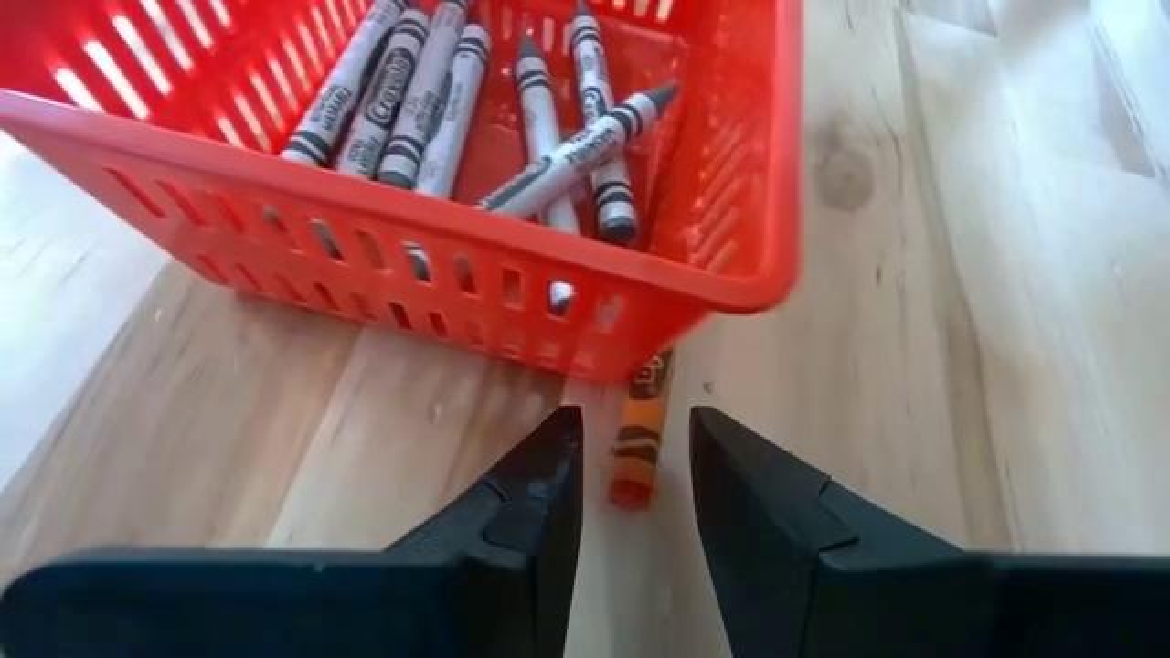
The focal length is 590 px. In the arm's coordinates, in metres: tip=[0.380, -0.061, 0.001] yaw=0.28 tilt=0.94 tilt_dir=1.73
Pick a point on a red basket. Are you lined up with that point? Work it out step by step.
Red basket: at (741, 201)
Spot straight below the gripper: (643, 437)
Offset right in the image ~ 0.008 m
Offset up in the image ~ 0.023 m
Image right, in the arm's axes = (cos(yaw), sin(yaw)) = (cos(0.28), sin(0.28)) = (0.961, 0.276)
Image up, in the arm's axes = (-sin(yaw), cos(yaw)) = (-0.276, 0.961)
Move = offset right * image right + offset up * image up = 0.008 * (0.961, 0.276) + 0.023 * (-0.276, 0.961) = (0.001, 0.024) m
Goal = tip + move = (0.380, -0.061) + (0.001, 0.024) = (0.381, -0.037) m
Distance to move = sqrt(0.001**2 + 0.024**2) = 0.024 m
Lined up (within 0.02 m)? 0.024 >= 0.02, so no
